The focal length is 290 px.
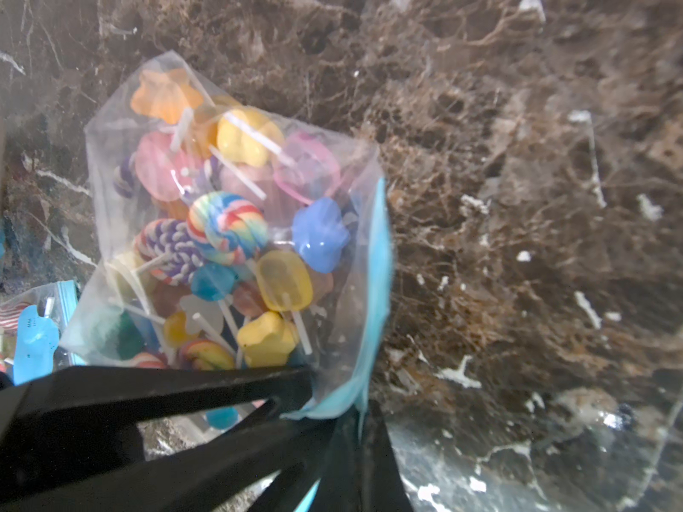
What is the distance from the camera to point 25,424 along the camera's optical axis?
80 millimetres

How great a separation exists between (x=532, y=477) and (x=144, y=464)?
0.109 m

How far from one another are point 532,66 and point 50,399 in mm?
157

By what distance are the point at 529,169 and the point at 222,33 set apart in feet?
0.423

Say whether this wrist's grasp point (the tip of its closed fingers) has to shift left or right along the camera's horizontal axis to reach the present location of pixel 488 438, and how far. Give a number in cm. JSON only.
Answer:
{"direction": "right", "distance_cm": 4.2}

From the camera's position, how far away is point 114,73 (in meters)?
0.160

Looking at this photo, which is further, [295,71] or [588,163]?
[295,71]

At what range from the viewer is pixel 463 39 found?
0.265 ft

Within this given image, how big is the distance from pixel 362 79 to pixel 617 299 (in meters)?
0.097

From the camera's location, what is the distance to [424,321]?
0.318ft

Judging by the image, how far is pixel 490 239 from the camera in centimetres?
8.4

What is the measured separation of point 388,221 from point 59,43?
9.04 inches

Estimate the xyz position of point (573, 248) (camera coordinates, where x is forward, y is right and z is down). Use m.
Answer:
(0.074, 0.064, -0.002)

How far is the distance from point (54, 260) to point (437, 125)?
27.6 centimetres

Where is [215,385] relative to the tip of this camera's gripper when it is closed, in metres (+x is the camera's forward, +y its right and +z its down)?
(0.005, -0.049, -0.009)

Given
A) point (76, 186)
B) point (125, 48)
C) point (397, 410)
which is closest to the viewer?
point (397, 410)

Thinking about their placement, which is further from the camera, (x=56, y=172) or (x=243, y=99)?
(x=56, y=172)

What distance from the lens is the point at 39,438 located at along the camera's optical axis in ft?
0.268

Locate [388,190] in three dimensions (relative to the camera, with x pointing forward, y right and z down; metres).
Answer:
(0.097, 0.017, -0.021)

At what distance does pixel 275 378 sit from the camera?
10.8cm

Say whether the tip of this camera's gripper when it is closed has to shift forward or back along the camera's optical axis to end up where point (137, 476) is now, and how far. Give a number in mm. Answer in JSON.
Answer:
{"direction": "back", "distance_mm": 29}

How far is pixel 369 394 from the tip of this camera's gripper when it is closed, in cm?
1.6

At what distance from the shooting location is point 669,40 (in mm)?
61

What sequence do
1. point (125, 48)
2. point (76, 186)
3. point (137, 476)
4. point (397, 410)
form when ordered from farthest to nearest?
point (76, 186) > point (125, 48) > point (397, 410) > point (137, 476)

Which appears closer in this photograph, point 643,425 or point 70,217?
point 643,425

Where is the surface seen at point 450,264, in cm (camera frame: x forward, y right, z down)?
(9.0, 3.5, 0.3)

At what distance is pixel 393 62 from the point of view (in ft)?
0.299
